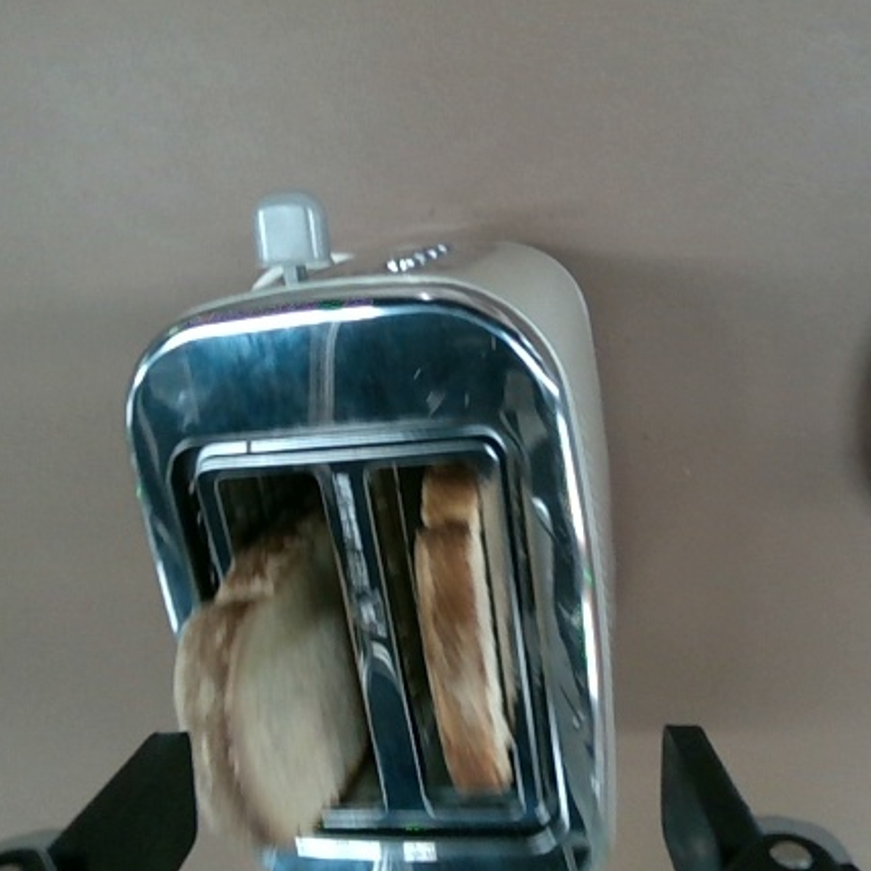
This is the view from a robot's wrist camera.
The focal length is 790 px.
Horizontally, the gripper falls on this side of the bread slice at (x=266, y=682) in the photo: right
In the image, the sideways direction toward the toaster for the gripper is left.
The vertical direction in the image that takes the gripper away from the toaster is down.
Toward the bread slice, the toaster must move in the image in this vertical direction: down.
